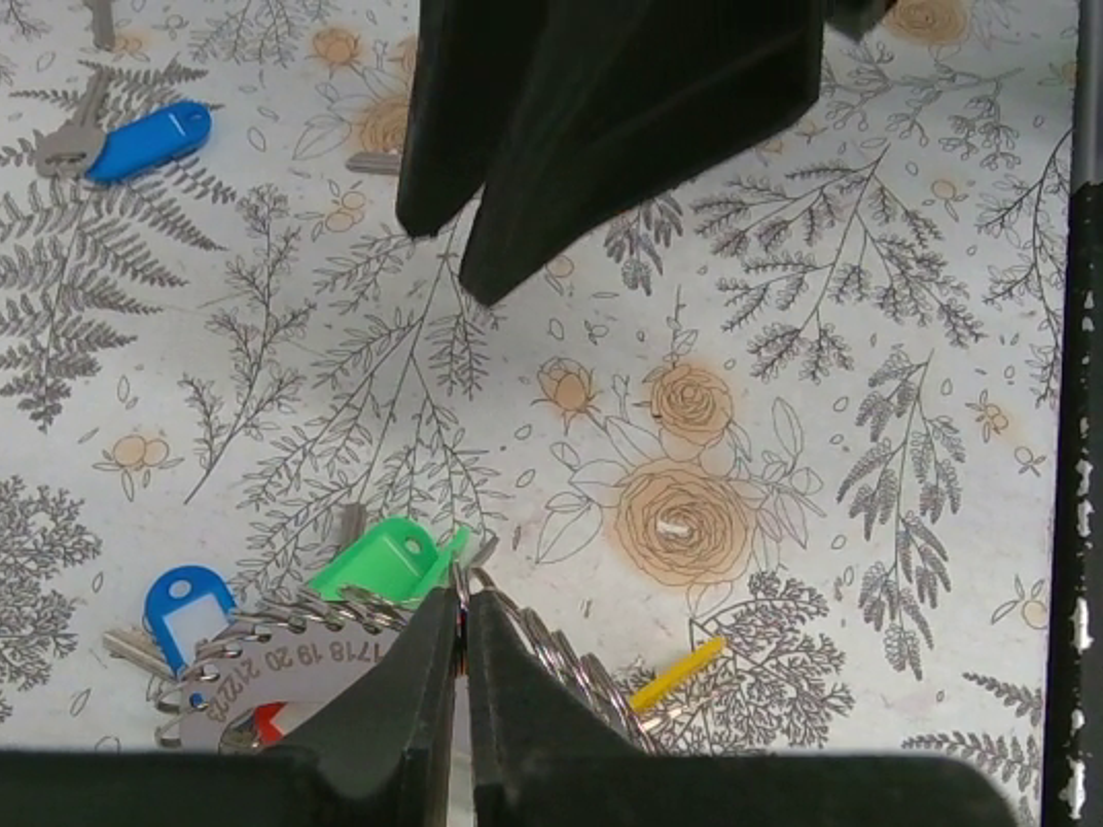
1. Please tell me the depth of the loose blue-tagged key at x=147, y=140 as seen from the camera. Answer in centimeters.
27.7 cm
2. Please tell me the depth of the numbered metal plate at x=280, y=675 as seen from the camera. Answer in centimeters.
16.1 cm
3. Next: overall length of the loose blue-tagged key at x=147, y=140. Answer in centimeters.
4.8 cm
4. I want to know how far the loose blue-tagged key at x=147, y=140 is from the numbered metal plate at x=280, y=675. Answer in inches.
8.4 in
